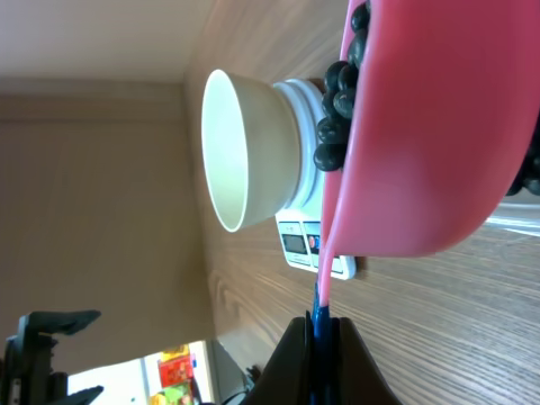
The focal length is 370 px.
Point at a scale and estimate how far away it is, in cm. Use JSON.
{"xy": [298, 217], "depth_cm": 42.7}
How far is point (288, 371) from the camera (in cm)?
6.5
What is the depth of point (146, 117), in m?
1.04
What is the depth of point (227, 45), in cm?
64.7
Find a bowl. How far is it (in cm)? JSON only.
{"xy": [251, 141], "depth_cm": 31.4}
